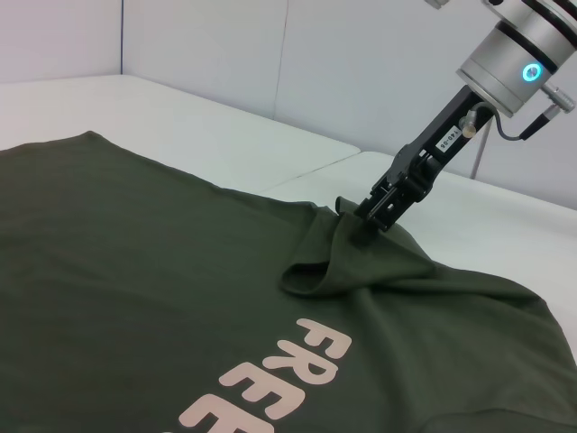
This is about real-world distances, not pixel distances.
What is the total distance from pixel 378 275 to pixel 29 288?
0.28 metres

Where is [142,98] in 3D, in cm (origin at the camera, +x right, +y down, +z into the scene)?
(-25.0, -21.9, 99.3)

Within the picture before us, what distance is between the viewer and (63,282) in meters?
0.43

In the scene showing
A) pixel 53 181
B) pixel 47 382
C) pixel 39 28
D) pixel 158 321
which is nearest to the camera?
pixel 47 382

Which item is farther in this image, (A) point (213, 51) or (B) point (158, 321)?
(A) point (213, 51)

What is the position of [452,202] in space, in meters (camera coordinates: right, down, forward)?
(0.226, -0.024, 0.733)

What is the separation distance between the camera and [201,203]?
60.8 centimetres

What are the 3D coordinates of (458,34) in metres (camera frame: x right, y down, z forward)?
(0.254, -0.268, 0.800)

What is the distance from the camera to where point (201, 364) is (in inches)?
14.52

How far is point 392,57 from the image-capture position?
2.819 ft

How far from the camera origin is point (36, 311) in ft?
1.29

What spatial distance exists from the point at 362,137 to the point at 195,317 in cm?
58.6

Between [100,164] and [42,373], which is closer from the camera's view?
[42,373]

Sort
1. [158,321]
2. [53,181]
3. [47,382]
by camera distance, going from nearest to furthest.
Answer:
1. [47,382]
2. [158,321]
3. [53,181]

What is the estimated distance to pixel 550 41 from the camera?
0.41m

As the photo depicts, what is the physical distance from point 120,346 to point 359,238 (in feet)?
0.80

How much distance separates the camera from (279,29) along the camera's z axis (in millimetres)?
947

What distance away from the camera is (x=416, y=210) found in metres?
0.69

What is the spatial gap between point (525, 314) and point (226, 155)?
0.45 meters

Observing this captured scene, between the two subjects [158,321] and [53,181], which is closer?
[158,321]

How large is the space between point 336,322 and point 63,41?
2.737 ft

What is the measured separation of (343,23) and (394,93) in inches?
5.55

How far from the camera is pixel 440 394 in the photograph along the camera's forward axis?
0.37 metres
